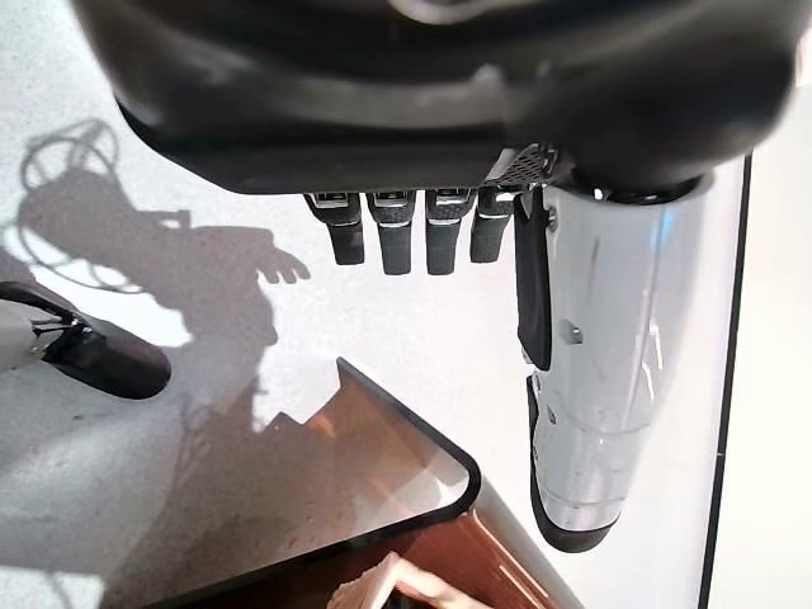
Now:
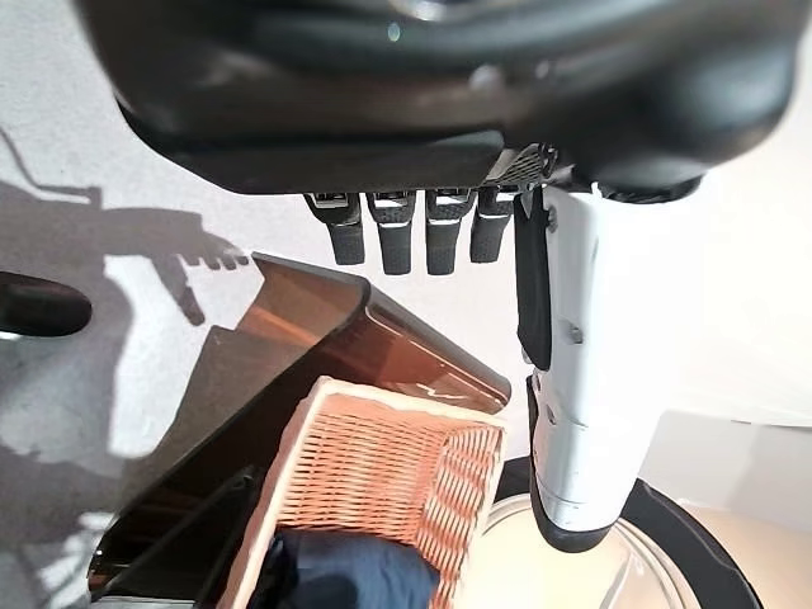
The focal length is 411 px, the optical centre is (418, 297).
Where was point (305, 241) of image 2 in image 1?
[391, 357]
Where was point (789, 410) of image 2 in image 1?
out of view
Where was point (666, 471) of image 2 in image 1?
out of view
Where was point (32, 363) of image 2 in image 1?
[88, 419]
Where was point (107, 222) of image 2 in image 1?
[219, 295]
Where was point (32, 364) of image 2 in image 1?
[87, 421]
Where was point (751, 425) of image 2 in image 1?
out of view
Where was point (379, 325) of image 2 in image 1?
[482, 522]
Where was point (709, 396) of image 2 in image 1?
out of view
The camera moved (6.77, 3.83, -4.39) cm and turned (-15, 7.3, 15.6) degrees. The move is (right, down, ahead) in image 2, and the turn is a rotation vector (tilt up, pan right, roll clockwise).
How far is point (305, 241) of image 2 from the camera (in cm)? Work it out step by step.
Match in image 1: (391, 357)
Lens distortion: small
Corrected for the turn = (391, 357) rotated by (15, -7.3, -15.6) degrees = (341, 262)
Disparity in x = 341 - 305 = 36 px
Pixels from centre = 341 - 418 = -77 px
Depth = (focal length · move right - pixels from centre · move ahead) / disparity = (411 · 6.77 - (-77) · (-4.39)) / 36 = (2782.47 - 338.03) / 36 = 2444.44 / 36 = 67.9 cm
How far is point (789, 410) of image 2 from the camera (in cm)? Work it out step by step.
Match in image 1: out of view, so can't triangulate
Estimated depth ≈ 130.3 cm
